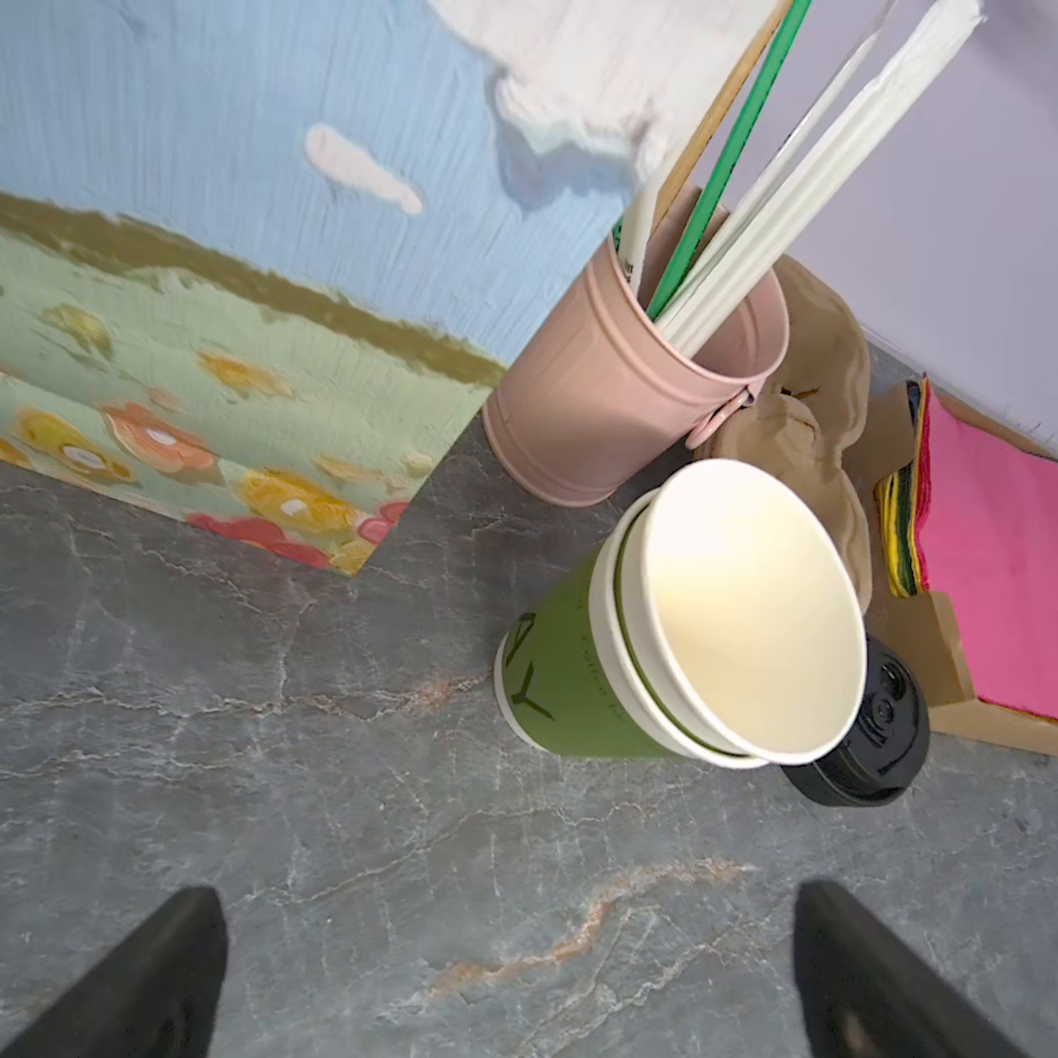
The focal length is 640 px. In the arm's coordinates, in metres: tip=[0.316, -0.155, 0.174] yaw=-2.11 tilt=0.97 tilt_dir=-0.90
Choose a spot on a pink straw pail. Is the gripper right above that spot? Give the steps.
Pink straw pail: at (601, 397)
Spot straight below the gripper: (279, 893)
Offset right in the image: about 0.092 m
Offset up in the image: about 0.173 m
Image right, in the arm's axes = (cos(yaw), sin(yaw)) = (cos(-2.11), sin(-2.11)) = (-0.513, -0.858)
Image up, in the arm's axes = (-sin(yaw), cos(yaw)) = (0.858, -0.513)
Move = offset right * image right + offset up * image up = 0.092 * (-0.513, -0.858) + 0.173 * (0.858, -0.513) = (0.101, -0.168) m
New position = tip + move = (0.316, -0.155) + (0.101, -0.168) = (0.417, -0.323) m
Length of the move = sqrt(0.101^2 + (-0.168)^2) = 0.196 m
Lined up (within 0.02 m)? 0.196 >= 0.02, so no
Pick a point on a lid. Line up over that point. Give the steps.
Lid: at (873, 765)
Spot straight below the gripper: (279, 893)
Offset right in the image: about 0.277 m
Offset up in the image: about 0.048 m
Image right, in the arm's axes = (cos(yaw), sin(yaw)) = (cos(-2.11), sin(-2.11)) = (-0.513, -0.858)
Image up, in the arm's axes = (-sin(yaw), cos(yaw)) = (0.858, -0.513)
Move = offset right * image right + offset up * image up = 0.277 * (-0.513, -0.858) + 0.048 * (0.858, -0.513) = (-0.101, -0.262) m
New position = tip + move = (0.316, -0.155) + (-0.101, -0.262) = (0.215, -0.417) m
Length of the move = sqrt((-0.101)^2 + (-0.262)^2) = 0.281 m
Already lined up (within 0.02 m)? 0.281 >= 0.02, so no
